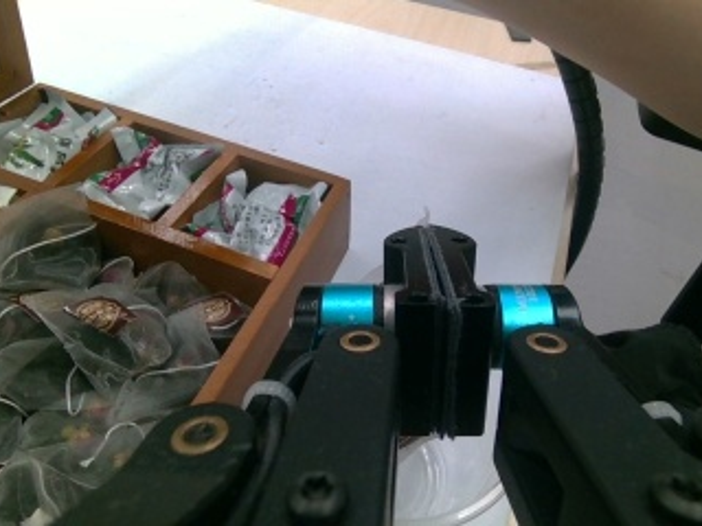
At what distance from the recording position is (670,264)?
46.63 inches

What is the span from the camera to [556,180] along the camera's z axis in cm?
32.2

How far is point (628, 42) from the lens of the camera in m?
0.228

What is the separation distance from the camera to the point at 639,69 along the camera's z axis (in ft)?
0.785

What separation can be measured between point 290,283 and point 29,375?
105 mm

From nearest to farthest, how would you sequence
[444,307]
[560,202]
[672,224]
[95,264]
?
1. [444,307]
2. [95,264]
3. [560,202]
4. [672,224]

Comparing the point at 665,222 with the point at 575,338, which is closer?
the point at 575,338

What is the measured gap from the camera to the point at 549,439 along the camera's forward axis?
0.060 meters

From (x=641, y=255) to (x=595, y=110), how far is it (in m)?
1.082

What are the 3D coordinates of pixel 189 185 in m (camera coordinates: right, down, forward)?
(-0.078, -0.038, 0.237)

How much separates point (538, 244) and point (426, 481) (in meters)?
0.159

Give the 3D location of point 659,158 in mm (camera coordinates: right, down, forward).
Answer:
(992, -336, 1455)

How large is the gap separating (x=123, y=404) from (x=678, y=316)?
0.496 metres

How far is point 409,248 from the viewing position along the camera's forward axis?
118mm

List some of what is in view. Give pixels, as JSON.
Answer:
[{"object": "thin white thread", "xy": [424, 218]}, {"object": "glass", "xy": [435, 494]}]

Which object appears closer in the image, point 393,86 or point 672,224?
point 393,86

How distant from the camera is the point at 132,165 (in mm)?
245

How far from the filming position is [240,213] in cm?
22.3
